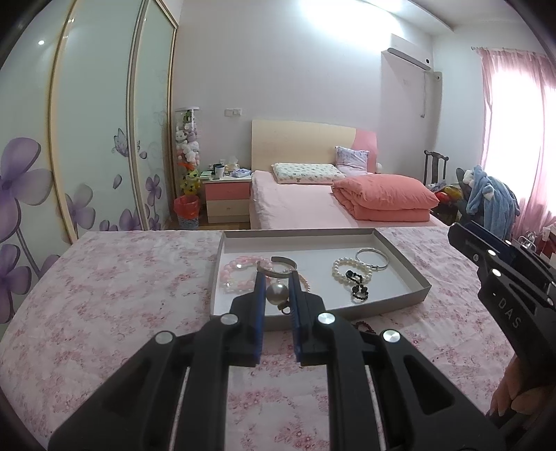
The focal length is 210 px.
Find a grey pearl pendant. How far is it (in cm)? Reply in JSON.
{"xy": [277, 291], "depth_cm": 11.3}
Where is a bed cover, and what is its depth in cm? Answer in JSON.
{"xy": [278, 205], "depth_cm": 142.4}
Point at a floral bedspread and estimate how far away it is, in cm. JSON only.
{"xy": [118, 288], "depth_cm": 27.0}
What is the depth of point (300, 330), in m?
0.075
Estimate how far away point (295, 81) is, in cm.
190.3
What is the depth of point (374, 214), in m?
1.267
